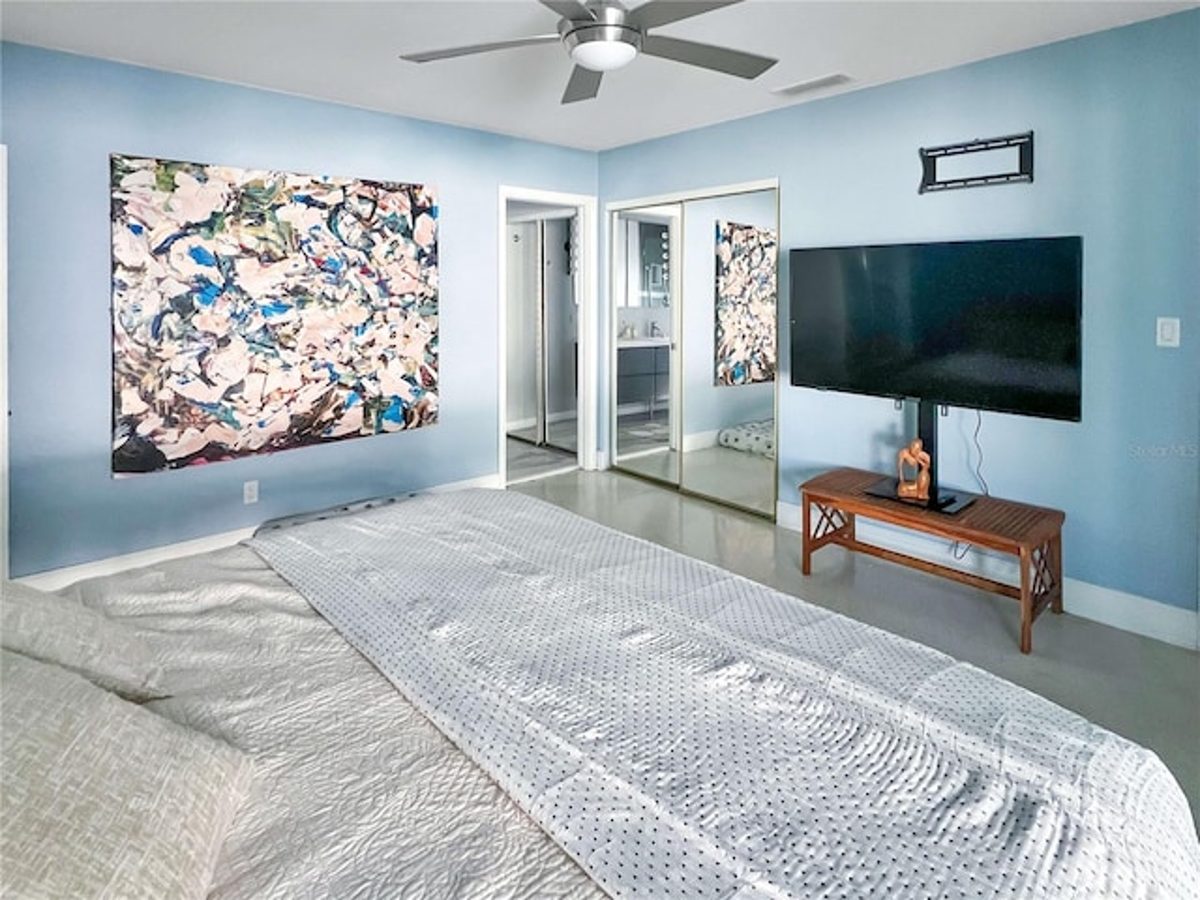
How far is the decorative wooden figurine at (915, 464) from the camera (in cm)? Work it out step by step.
Edge pixels: (916, 437), (916, 502)
Actual span ≈ 30.1 cm
Apparent span = 502 - 437 = 65 px
Focal length ≈ 750 px
Depth = focal length × actual span / apparent span = 750 × 30.1 / 65 = 347.3 cm
